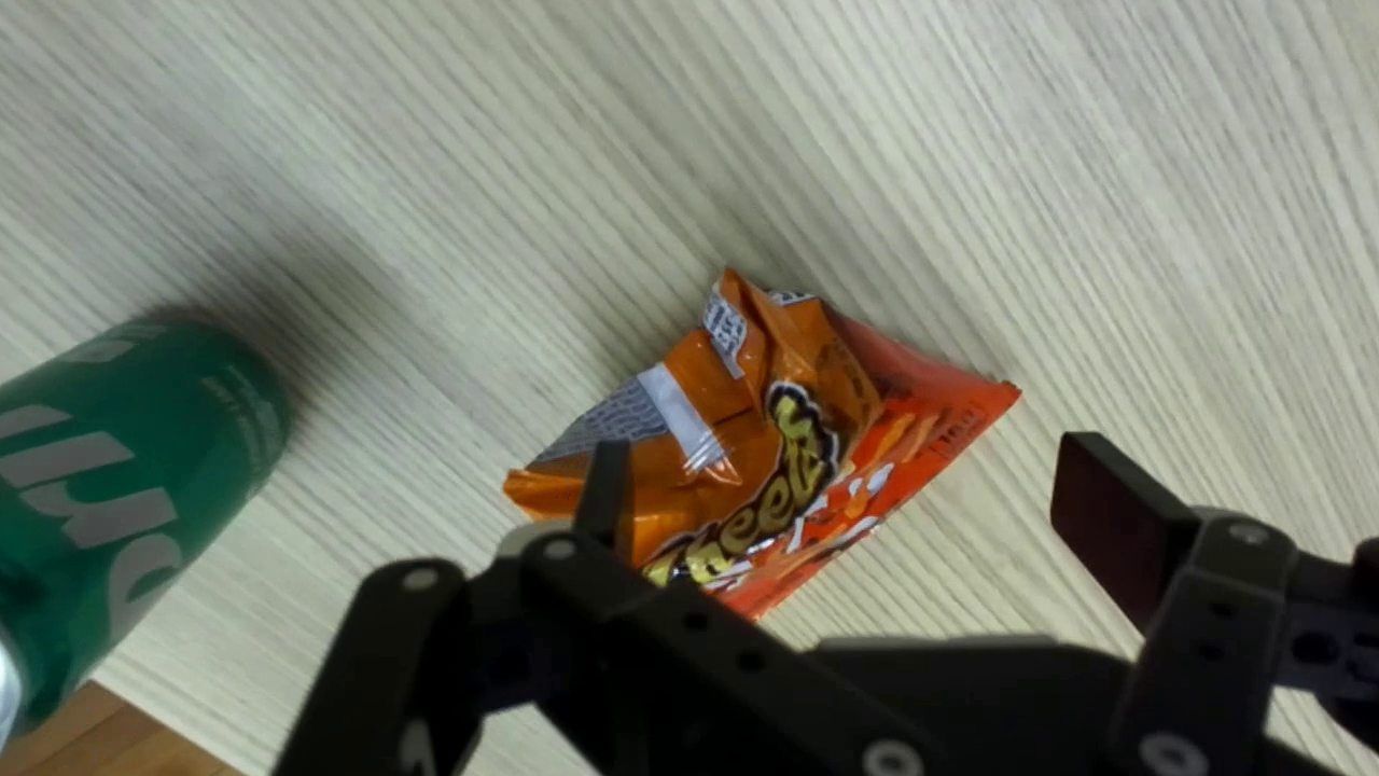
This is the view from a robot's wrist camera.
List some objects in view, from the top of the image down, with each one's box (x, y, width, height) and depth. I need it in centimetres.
1. orange snack bag: [504, 269, 515, 349]; 17.0 cm
2. green soda can: [0, 320, 290, 427]; 16.1 cm

